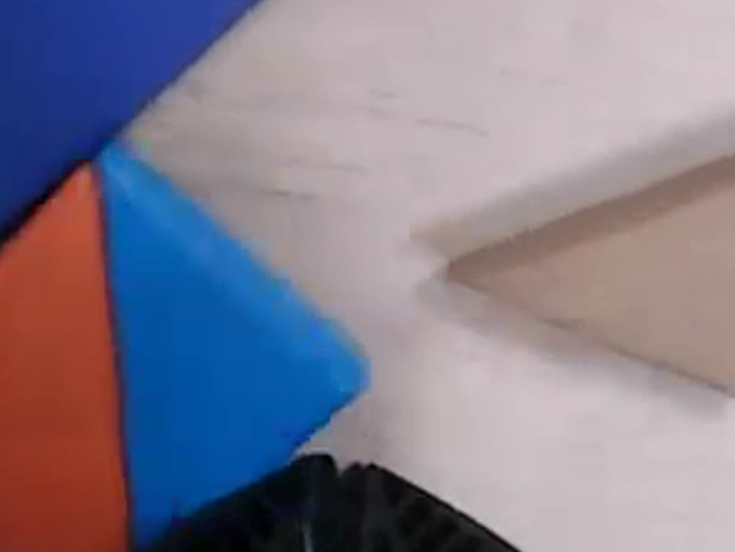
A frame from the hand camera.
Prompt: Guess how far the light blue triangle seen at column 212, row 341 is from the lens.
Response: 11.8 cm.

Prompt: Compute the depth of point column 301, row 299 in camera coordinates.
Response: 12.0 cm.

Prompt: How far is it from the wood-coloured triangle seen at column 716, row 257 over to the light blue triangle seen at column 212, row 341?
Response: 5.3 cm.

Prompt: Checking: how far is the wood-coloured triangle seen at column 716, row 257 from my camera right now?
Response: 11.3 cm.

